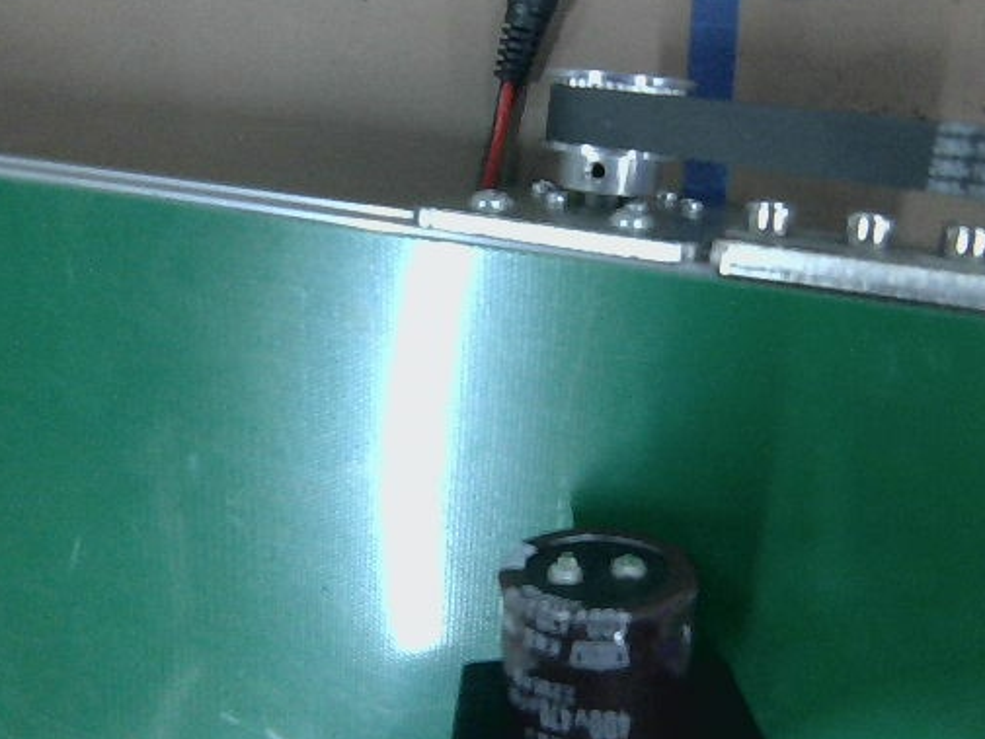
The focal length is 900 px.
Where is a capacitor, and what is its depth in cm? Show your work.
Position in the image: (597, 607)
Opposite edges: (508, 691), (689, 691)
Span in the image = 689 − 508 = 181 px
Real span ≈ 2.8 cm
Depth = focal length × real span ÷ span in the image = 900 × 2.8 ÷ 181 = 13.9 cm
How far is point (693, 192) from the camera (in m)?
0.20
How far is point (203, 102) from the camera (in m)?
0.23
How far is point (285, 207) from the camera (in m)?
0.16
